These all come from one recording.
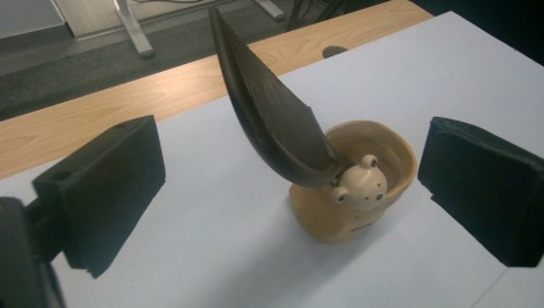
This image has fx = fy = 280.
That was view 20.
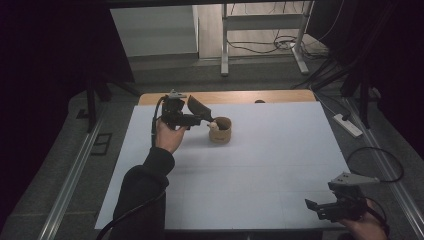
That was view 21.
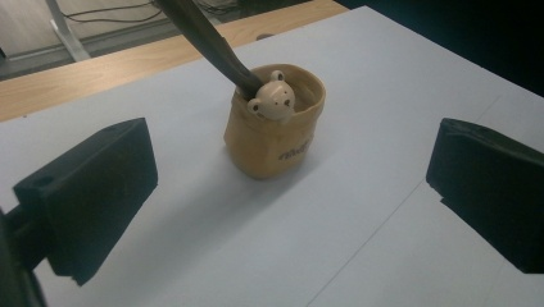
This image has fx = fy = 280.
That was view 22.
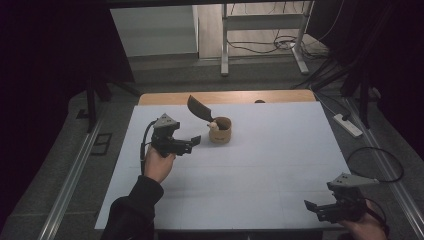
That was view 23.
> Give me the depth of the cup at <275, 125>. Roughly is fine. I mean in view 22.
8 inches
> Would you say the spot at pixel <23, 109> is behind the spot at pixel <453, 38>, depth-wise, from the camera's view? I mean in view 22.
nope
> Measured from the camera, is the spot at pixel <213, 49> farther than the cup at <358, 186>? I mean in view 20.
yep
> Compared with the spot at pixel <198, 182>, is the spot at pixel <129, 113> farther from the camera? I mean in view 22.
yep
